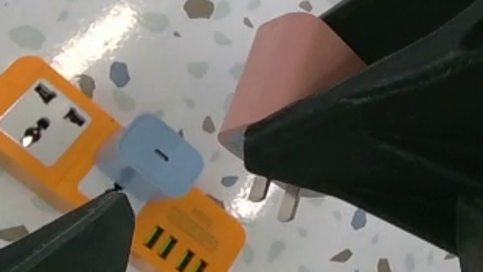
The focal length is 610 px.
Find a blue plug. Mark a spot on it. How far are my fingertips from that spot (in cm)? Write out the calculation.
Where the fingertips would meet: pixel (291, 204), depth ≈ 14.8 cm
Blue plug: pixel (145, 157), depth ≈ 28.7 cm
Forward = object depth - fingertip depth = 28.7 - 14.8 = 13.9 cm
Right of the fingertips ≈ -7.7 cm
Down from the fingertips ≈ 0.1 cm
Total distance = √(forward² + right² + down²) = √(13.9² + (-7.7)² + 0.1²) = 15.9 cm
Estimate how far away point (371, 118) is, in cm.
14.6
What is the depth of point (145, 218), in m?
0.322
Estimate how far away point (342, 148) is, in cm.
15.5
